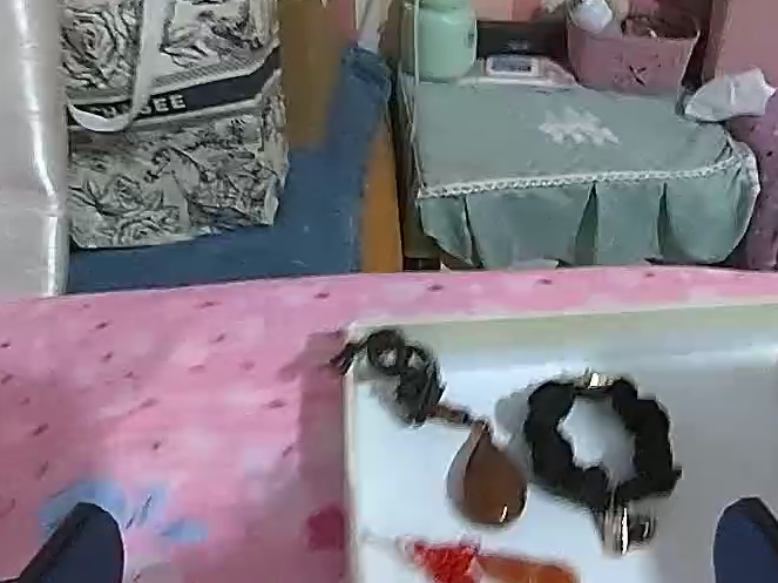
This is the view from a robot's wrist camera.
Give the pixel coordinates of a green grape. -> I can't see the green grape here.
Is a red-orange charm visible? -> yes
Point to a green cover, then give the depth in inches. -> (566, 171), 35.1 inches
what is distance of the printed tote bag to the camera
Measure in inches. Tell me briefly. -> Around 25.4 inches.
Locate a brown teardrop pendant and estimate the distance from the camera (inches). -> (487, 486), 10.4 inches
